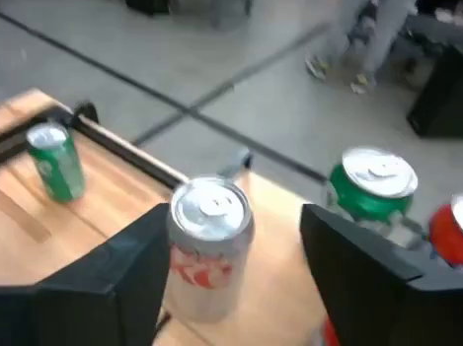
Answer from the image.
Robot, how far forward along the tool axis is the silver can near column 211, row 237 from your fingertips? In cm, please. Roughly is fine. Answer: 8 cm.
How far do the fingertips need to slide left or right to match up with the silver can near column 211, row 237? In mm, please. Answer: Left: 13 mm.
